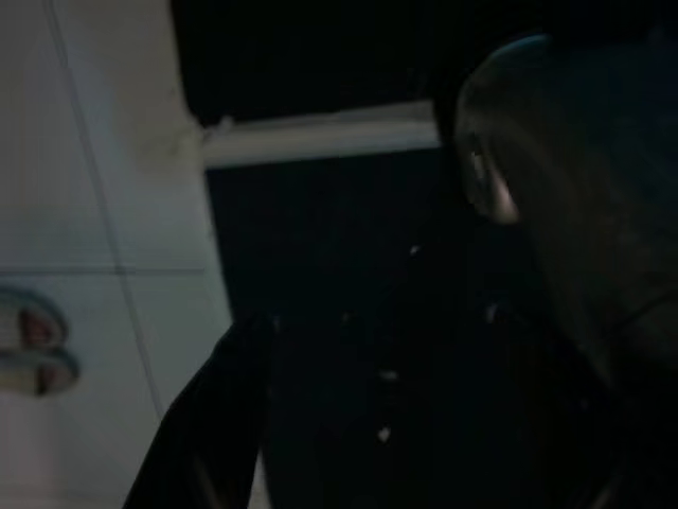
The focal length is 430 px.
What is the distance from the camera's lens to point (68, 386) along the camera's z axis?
0.841 metres

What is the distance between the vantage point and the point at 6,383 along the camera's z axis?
0.855 m

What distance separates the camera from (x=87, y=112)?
0.650m

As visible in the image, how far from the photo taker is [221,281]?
2.305 feet

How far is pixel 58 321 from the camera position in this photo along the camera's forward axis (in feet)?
2.628

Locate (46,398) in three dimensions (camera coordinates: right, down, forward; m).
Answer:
(-0.594, 0.290, 0.857)

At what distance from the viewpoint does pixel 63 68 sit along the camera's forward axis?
0.632 meters

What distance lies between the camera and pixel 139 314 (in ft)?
2.527

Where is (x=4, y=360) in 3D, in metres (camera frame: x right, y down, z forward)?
(-0.660, 0.209, 0.838)

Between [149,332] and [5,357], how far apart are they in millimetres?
319

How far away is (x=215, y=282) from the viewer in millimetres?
708

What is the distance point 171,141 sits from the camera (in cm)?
63.4

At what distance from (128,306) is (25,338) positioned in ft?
0.771

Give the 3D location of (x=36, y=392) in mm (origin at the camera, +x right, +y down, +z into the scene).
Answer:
(-614, 280, 859)
